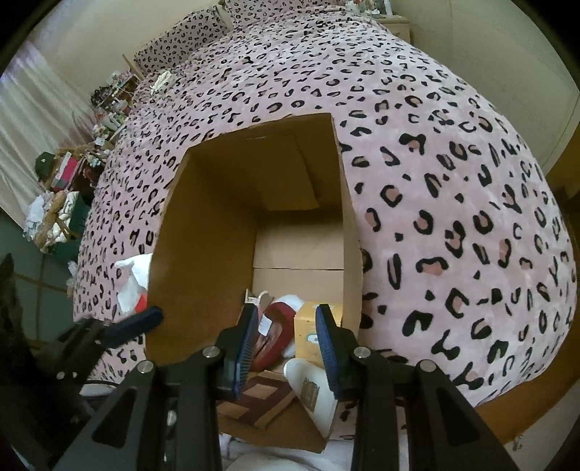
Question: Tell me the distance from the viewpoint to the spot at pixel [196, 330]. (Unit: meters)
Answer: It's roughly 0.203 meters from the lens.

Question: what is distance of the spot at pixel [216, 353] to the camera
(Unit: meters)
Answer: It's 0.077 meters away.

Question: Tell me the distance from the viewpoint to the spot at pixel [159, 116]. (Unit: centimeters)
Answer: The camera is 69.1 centimeters from the spot at pixel [159, 116].

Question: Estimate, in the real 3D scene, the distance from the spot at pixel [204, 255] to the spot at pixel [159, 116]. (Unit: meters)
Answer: Straight line: 0.851 meters.

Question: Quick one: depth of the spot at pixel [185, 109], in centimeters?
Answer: The spot at pixel [185, 109] sits about 58.9 centimeters away.

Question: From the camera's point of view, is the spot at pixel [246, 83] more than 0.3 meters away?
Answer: yes

